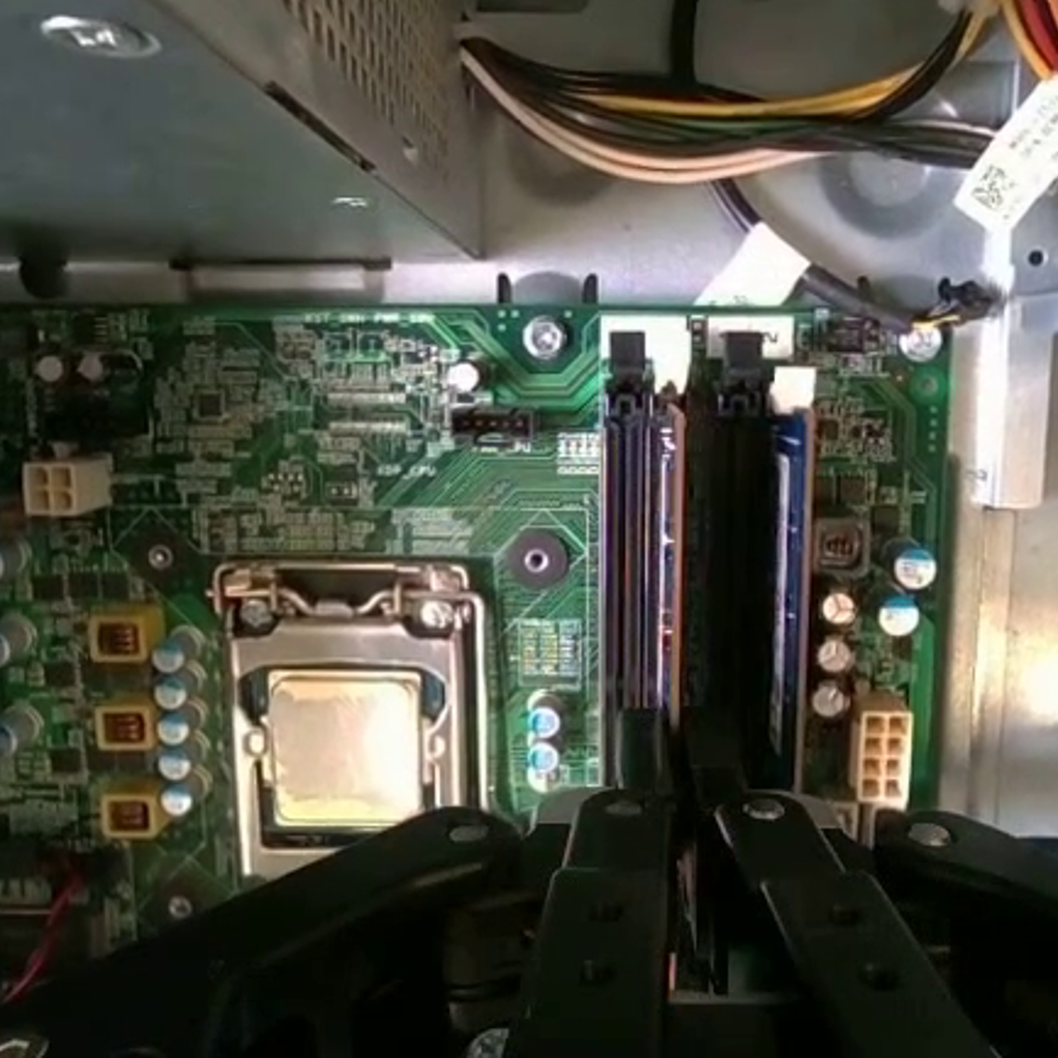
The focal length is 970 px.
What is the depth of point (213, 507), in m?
0.19
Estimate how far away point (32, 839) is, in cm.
19.8
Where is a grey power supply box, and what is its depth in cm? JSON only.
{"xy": [113, 57], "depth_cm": 6.0}
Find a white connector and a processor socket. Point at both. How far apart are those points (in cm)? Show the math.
White connector: at (880, 741), depth ≈ 18.5 cm
Processor socket: at (343, 741), depth ≈ 19.1 cm
Gap in the image plane ≈ 10.5 cm
Depth gap = 19.1 − 18.5 = 0.6 cm
Distance = √(gap in the image plane² + depth gap²) = √(10.5² + 0.6²) = 10.5 cm
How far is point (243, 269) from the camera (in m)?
0.19
